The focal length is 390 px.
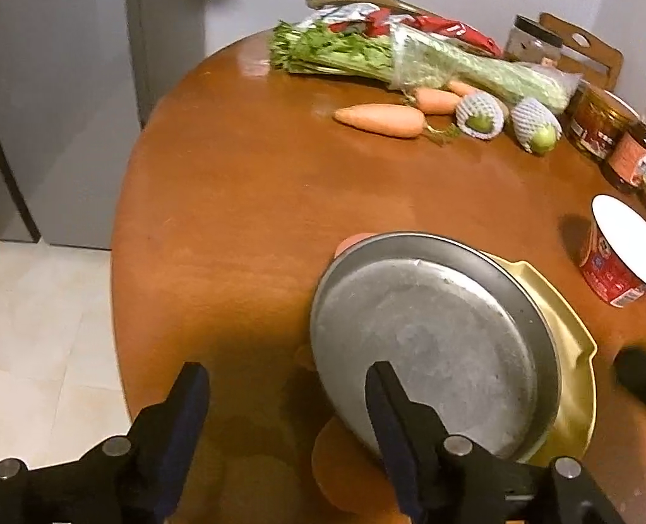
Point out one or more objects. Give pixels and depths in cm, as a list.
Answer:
- yellow dish (573, 386): 17.0 cm
- metal plate (427, 347): 19.1 cm
- round wooden table (230, 208): 27.4 cm

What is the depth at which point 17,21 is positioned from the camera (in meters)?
0.519

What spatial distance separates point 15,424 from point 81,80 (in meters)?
0.873

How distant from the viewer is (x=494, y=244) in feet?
0.977

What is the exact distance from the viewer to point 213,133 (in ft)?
1.099

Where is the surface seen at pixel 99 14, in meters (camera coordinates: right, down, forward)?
(-0.433, -0.505, 0.562)

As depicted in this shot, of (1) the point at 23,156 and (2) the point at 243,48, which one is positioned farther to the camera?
(1) the point at 23,156

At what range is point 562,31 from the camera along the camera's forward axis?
3.237 feet

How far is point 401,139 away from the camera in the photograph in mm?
378

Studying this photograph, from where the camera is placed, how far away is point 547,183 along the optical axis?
38.7cm

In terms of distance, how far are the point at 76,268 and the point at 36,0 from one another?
32.31 inches

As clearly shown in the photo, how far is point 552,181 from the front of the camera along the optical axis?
0.395 m

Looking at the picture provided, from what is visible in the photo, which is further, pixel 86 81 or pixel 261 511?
pixel 86 81

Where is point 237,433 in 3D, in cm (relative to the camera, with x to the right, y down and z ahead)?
(-4.1, 8.5, 17.4)

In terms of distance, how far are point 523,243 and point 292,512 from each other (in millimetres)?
276

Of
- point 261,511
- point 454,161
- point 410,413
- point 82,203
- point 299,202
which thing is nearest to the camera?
point 410,413

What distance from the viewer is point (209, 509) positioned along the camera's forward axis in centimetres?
14.7

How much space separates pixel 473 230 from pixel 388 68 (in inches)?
9.53
